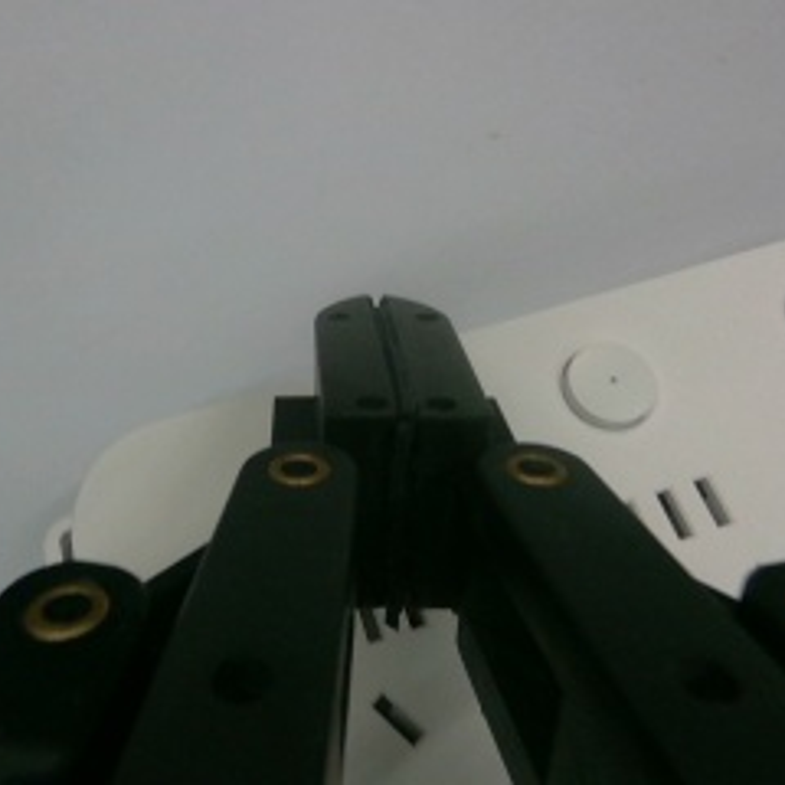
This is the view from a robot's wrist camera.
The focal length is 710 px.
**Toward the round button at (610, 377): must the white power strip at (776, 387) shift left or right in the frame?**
left

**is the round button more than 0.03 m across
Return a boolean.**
false

